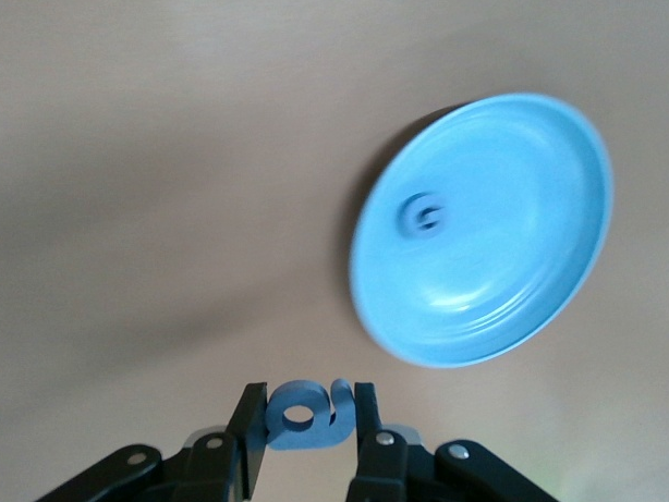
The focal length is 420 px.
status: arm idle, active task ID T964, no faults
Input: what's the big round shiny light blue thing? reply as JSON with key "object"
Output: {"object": "plate"}
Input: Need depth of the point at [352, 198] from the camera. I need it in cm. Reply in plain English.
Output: The point at [352, 198] lies at roughly 26.7 centimeters from the camera.
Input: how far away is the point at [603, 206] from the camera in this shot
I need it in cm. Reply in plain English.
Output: Seen from the camera, the point at [603, 206] lies at a depth of 30.1 centimeters.
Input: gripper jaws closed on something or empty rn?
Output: The jaws are closed on a small blue piece with a round hole in it.
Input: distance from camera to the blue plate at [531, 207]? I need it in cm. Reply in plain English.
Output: From the lens, the blue plate at [531, 207] is about 30.5 centimeters away.
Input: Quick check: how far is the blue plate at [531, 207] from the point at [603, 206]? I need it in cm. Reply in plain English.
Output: The direct distance between the blue plate at [531, 207] and the point at [603, 206] works out to 5.1 centimeters.
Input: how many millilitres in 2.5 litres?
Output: 2.5 litres is 2500 millilitres.
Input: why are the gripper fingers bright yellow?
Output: They aren't yellow, the gripper fingers are black.
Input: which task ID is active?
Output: The active task ID is T964.
